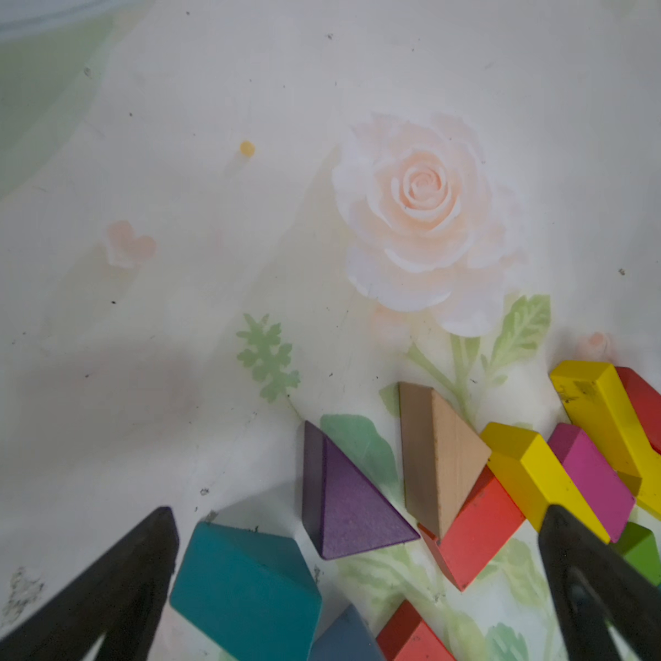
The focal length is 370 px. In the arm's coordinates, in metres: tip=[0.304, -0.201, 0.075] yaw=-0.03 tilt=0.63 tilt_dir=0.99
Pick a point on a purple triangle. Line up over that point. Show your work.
Purple triangle: pixel (349, 510)
Where the gripper would land: (322, 476)
Error right in the picture ≈ 0.010 m
Error up in the picture ≈ -0.013 m
Picture right, in the arm's axes = (cos(yaw), sin(yaw)) = (cos(-0.03), sin(-0.03)) = (1.000, -0.030)
Picture up, in the arm's axes = (-sin(yaw), cos(yaw)) = (0.030, 1.000)
Move = error right · picture right + error up · picture up = 0.010 · (1.000, -0.030) + (-0.013) · (0.030, 1.000) = (0.010, -0.013) m
New position = tip + move = (0.304, -0.201) + (0.010, -0.013) = (0.314, -0.214) m
Distance to move = √(0.010² + (-0.013)²) = 0.016 m
Lined up before moving (within 0.02 m)? 0.016 < 0.02, so yes
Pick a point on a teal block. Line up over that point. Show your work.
Teal block: pixel (245, 584)
Where the gripper would land: (322, 476)
Error right in the picture ≈ -0.025 m
Error up in the picture ≈ -0.034 m
Picture right, in the arm's axes = (cos(yaw), sin(yaw)) = (cos(-0.03), sin(-0.03)) = (1.000, -0.030)
Picture up, in the arm's axes = (-sin(yaw), cos(yaw)) = (0.030, 1.000)
Move = error right · picture right + error up · picture up = -0.025 · (1.000, -0.030) + (-0.034) · (0.030, 1.000) = (-0.026, -0.033) m
New position = tip + move = (0.304, -0.201) + (-0.026, -0.033) = (0.278, -0.234) m
Distance to move = √((-0.026)² + (-0.033)²) = 0.042 m
Lined up before moving (within 0.02 m)? 0.042 ≥ 0.02, so no
